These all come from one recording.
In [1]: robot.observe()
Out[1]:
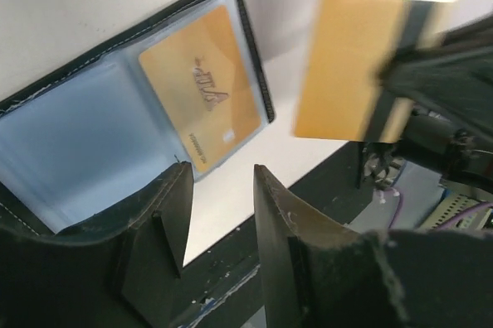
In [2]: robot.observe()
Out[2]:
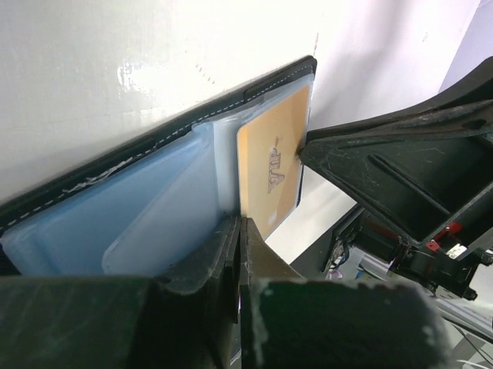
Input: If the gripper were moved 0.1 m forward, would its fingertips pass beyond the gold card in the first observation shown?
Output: Yes
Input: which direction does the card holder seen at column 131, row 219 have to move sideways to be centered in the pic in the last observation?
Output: Right
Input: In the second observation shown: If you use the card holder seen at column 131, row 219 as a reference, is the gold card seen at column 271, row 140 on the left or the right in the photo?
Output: Right
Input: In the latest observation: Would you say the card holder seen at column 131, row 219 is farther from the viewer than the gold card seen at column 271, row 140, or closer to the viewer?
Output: Closer
